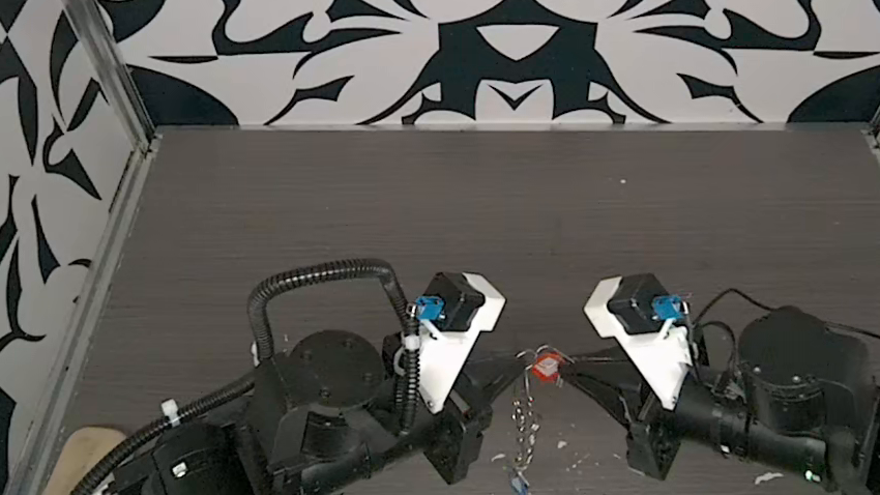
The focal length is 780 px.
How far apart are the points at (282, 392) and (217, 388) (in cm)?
8.6
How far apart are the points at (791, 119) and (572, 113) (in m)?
0.355
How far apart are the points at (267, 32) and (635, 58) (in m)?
0.545
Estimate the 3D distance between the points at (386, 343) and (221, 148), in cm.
76.2
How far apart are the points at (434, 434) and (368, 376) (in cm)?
11.0
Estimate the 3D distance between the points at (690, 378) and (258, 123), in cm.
93.0
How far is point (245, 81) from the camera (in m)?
1.204
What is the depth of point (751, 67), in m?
1.198
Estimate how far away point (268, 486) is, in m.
0.466
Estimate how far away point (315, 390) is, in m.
0.439
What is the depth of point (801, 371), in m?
0.441
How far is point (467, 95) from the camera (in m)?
1.233
